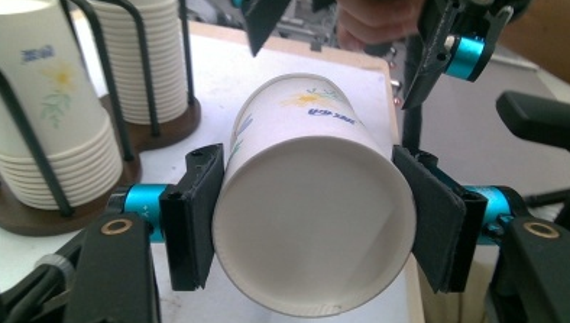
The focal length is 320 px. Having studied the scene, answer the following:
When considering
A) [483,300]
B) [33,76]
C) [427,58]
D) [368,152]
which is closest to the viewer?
[368,152]

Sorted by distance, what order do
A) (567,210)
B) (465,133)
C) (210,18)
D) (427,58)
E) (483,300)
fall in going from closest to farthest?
(427,58) → (483,300) → (567,210) → (465,133) → (210,18)

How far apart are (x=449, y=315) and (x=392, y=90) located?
31.2 cm

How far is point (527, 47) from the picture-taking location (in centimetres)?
25.9

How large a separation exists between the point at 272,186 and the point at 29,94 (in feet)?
0.546

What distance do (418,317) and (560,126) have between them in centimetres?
25.5

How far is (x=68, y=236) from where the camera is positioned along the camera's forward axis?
0.690 feet

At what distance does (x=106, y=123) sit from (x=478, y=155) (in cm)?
166.1

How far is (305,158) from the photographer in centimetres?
7.5

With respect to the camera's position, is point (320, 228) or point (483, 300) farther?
point (483, 300)

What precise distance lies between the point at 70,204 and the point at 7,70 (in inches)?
3.64

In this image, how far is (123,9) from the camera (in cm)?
22.9

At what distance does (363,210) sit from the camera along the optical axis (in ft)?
0.255

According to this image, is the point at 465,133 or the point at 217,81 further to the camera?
the point at 465,133

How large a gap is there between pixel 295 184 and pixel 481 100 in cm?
229.0

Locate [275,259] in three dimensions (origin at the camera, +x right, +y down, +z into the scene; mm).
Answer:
(-3, 26, 83)

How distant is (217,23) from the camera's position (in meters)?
1.859

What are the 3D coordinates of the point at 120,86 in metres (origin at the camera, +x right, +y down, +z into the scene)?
(-0.143, -0.066, 0.271)

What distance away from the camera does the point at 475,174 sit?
4.569ft

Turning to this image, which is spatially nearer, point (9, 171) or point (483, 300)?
point (9, 171)

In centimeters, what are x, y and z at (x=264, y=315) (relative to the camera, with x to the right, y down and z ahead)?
(-1.3, 9.3, 18.9)

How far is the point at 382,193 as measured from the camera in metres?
0.077

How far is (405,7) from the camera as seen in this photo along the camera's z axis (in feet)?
0.620
